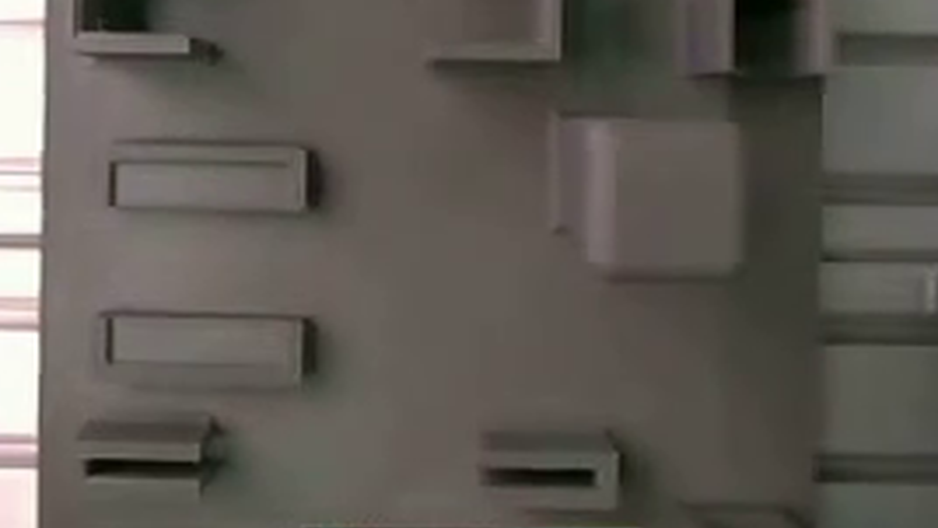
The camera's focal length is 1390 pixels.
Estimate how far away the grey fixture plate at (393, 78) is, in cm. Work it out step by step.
Real size ~ 21.8 cm
Edge pixels: (44, 256), (820, 268)
Size in pixels = sqrt((820 - 44)**2 + (268 - 256)**2) = 776 px
Depth = focal length * real size / size in pixels = 1390 * 21.8 / 776 = 39.0 cm
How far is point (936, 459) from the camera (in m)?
0.395
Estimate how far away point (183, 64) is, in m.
0.389
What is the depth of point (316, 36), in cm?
38.8
